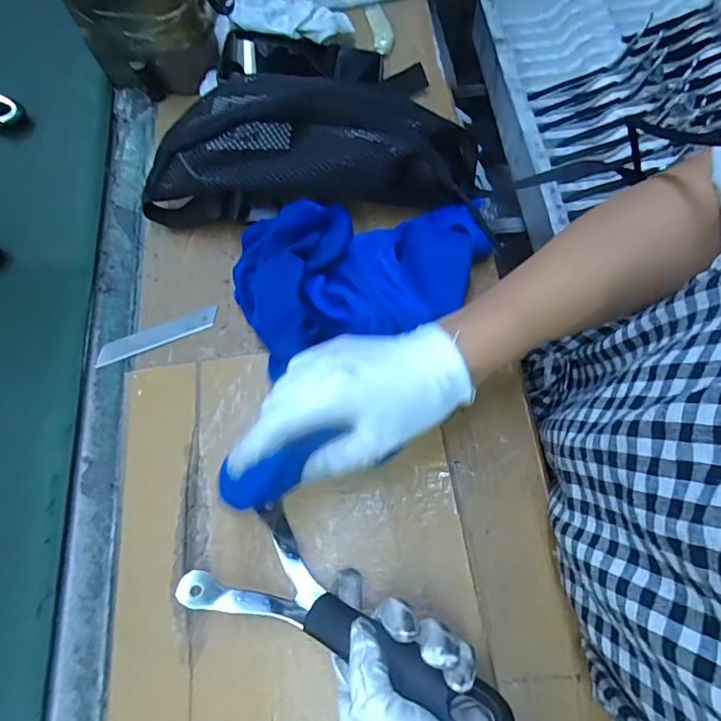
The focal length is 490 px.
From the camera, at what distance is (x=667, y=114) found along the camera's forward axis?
70.3 cm

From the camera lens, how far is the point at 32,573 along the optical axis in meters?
0.348

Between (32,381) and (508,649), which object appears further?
(32,381)

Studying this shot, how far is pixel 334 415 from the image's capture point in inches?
11.20

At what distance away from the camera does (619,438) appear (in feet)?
0.787

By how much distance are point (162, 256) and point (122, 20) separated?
220 millimetres

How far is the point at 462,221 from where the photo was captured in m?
0.420

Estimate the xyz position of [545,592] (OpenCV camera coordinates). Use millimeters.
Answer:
(124, 156, 332)

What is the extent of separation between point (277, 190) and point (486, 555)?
0.333m

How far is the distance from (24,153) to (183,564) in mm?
465

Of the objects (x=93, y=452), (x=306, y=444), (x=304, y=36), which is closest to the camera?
(x=306, y=444)

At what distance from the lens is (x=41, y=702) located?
31.8 centimetres

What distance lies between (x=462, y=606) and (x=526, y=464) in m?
0.111

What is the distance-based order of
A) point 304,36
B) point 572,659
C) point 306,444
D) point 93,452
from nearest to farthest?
point 306,444
point 572,659
point 93,452
point 304,36

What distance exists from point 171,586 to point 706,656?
0.997 feet

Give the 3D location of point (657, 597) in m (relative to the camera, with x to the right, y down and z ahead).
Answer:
(0.133, 0.106, 0.221)

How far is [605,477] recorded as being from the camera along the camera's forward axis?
0.841ft

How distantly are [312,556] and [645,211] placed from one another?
0.311 m

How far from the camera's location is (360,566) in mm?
343

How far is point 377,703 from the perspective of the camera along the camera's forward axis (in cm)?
25.1

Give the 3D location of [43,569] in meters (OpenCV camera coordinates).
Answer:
(-0.224, 0.147, 0.348)

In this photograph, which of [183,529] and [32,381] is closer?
[183,529]

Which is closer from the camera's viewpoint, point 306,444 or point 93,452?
point 306,444
